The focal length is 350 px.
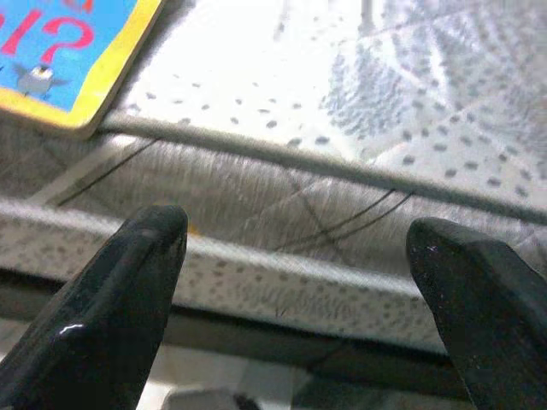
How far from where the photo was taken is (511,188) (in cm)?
22.0

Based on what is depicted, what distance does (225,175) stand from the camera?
0.203 meters

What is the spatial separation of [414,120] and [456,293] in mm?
190

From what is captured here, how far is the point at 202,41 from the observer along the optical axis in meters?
0.253

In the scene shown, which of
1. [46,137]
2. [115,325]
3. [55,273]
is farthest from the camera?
[55,273]

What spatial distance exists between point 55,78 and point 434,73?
266mm

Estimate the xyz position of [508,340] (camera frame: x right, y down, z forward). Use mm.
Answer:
(41, 24, 62)

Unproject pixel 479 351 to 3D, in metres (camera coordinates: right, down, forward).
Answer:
(0.041, 0.030, 0.070)

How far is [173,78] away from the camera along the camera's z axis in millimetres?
225

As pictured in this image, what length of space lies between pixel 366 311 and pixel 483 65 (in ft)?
0.774

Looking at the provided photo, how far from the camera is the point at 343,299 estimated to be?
0.888ft

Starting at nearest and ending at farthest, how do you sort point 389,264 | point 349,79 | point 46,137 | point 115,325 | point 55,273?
point 115,325 < point 46,137 < point 389,264 < point 349,79 < point 55,273

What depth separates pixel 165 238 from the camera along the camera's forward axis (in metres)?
0.080

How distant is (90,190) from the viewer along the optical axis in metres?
0.209

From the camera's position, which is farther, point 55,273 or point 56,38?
point 55,273

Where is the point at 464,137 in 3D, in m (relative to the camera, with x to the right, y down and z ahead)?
(0.130, -0.047, 0.240)

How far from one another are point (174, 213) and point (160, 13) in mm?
237

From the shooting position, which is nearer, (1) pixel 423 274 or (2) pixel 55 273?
(1) pixel 423 274

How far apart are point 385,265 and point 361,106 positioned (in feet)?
0.359

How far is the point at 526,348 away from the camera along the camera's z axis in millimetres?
58

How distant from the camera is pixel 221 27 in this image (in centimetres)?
26.7

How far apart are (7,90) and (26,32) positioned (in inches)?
1.68

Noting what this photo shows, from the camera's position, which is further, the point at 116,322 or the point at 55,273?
the point at 55,273
